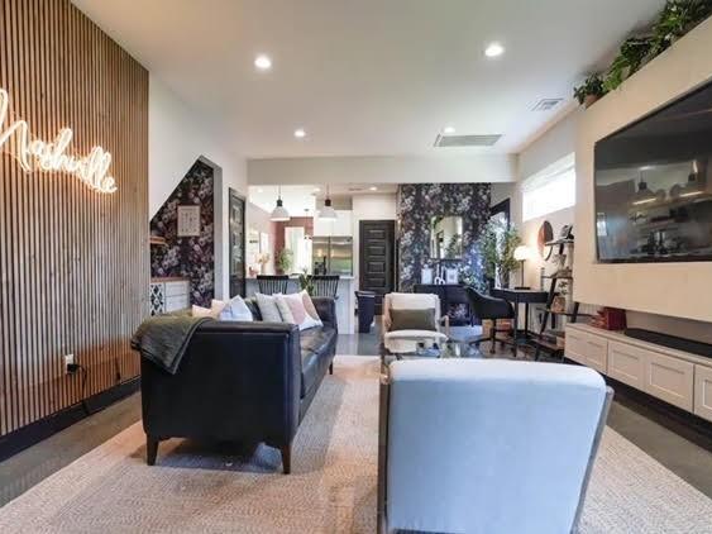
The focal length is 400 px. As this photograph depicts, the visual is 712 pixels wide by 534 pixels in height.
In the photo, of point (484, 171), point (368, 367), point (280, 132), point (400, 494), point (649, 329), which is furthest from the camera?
point (484, 171)

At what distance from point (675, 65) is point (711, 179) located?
3.09ft

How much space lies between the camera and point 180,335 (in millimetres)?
2193

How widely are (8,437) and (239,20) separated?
10.7ft

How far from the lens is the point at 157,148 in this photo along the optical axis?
167 inches

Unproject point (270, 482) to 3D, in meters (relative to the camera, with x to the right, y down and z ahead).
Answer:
(-0.46, 1.16, 2.13)

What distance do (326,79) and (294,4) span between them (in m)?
1.18

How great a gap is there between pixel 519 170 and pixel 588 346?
3.68 m

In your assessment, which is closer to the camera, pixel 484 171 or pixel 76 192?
pixel 76 192

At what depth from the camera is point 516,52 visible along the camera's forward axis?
3.52 metres

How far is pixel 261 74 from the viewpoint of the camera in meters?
3.96

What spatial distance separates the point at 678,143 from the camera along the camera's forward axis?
9.28 feet

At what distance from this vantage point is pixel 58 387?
9.36 feet

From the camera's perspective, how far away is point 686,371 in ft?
8.79

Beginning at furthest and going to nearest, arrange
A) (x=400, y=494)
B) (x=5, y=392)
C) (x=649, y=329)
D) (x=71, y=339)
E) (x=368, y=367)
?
(x=368, y=367)
(x=649, y=329)
(x=71, y=339)
(x=5, y=392)
(x=400, y=494)

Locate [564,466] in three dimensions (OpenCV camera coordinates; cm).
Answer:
(74, 70, 138)

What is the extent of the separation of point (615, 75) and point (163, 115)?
4.47 meters

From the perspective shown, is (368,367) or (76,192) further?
(368,367)

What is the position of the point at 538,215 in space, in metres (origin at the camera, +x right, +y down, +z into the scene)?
(2.85, -0.80, 6.12)

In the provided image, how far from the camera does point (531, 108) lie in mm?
4780

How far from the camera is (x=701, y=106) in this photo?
2627 mm

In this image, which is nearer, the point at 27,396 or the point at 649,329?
the point at 27,396

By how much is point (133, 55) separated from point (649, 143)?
4.53 meters
